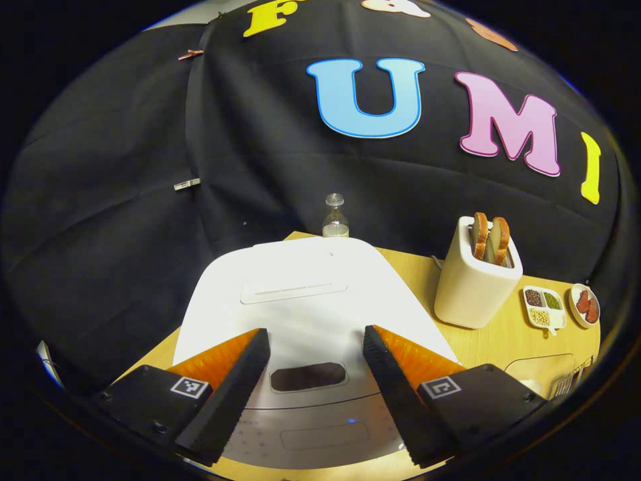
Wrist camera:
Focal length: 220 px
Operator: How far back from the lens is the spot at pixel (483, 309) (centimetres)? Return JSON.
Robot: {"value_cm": 27.8}
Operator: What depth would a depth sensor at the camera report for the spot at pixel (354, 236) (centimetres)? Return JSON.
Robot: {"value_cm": 64.4}
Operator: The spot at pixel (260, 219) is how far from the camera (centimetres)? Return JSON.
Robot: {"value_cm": 75.3}
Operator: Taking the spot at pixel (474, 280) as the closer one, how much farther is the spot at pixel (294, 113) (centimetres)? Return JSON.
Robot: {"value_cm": 25.6}
